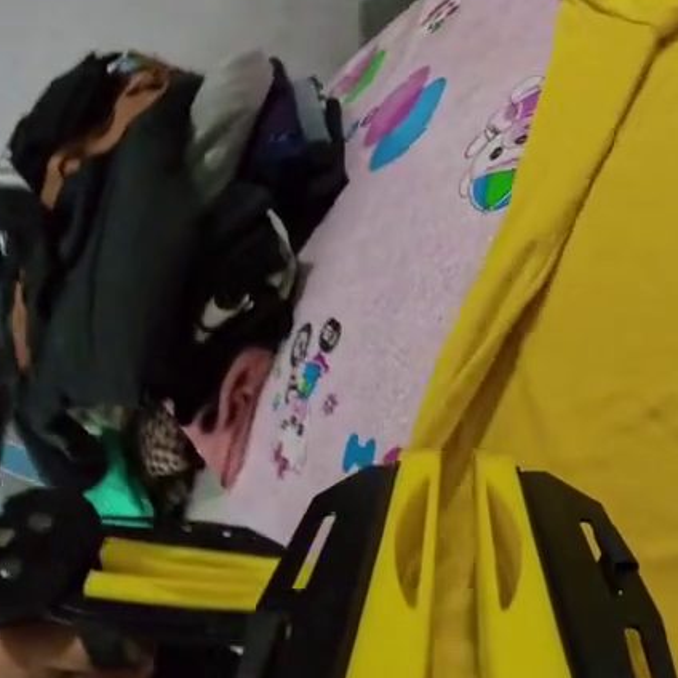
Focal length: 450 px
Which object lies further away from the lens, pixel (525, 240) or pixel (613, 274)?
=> Pixel (525, 240).
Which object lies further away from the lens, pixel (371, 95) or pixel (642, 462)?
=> Pixel (371, 95).
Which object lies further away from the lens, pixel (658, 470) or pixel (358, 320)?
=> Pixel (358, 320).
